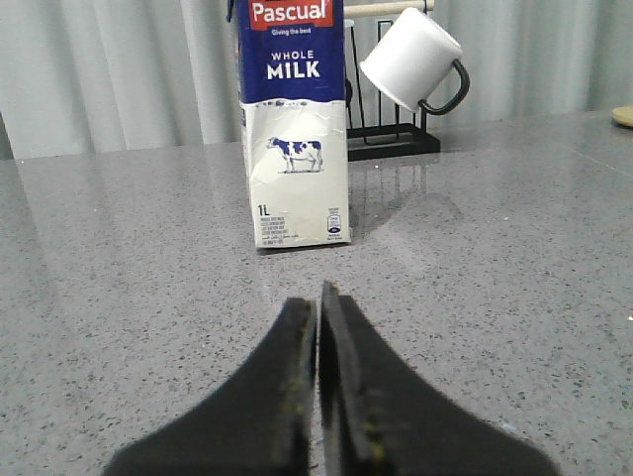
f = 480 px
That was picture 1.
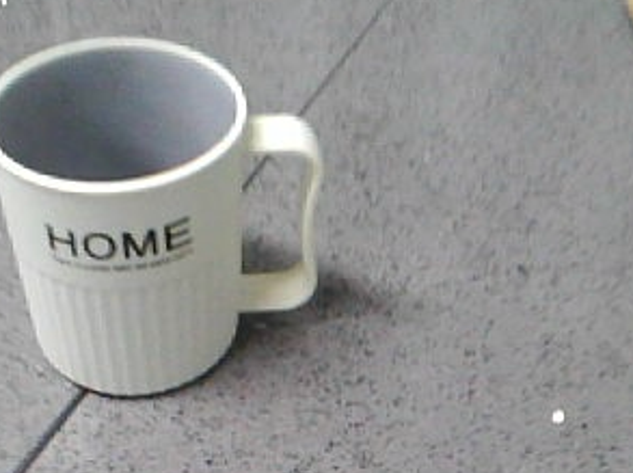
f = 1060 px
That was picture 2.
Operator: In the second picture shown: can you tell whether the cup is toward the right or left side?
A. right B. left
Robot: B
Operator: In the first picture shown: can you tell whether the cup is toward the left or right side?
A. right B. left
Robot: A
